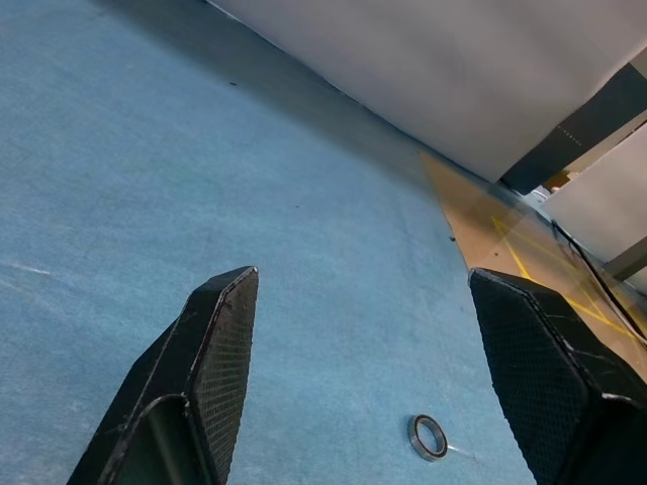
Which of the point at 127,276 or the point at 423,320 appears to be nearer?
the point at 127,276

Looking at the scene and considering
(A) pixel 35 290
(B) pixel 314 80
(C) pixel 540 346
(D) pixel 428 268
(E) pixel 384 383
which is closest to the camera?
(C) pixel 540 346

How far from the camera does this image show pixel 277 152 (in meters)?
0.33

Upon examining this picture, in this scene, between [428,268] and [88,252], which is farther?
[428,268]

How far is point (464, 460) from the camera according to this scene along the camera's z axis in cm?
19.8

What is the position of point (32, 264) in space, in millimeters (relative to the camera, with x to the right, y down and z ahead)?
(-102, 7, 142)

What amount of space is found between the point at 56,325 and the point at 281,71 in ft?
1.43

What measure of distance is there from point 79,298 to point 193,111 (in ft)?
0.62

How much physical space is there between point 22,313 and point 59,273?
0.067 ft

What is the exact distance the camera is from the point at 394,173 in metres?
0.46

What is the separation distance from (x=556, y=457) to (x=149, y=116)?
0.869 feet

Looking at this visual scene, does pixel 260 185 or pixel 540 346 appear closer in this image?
pixel 540 346

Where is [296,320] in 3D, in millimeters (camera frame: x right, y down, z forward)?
(-11, 38, 200)

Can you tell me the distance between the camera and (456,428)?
0.21m

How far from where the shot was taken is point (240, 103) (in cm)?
35.1

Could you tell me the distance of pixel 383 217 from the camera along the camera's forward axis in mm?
353

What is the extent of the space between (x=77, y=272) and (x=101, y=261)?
0.035 feet

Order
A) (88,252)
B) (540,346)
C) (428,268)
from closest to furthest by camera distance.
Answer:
(540,346)
(88,252)
(428,268)

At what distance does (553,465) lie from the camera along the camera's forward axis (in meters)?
0.07

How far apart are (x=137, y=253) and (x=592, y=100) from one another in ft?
2.22

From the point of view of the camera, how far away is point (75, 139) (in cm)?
19.9

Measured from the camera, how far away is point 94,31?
0.953 feet

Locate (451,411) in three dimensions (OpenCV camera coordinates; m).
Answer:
(0.073, 0.091, 0.218)
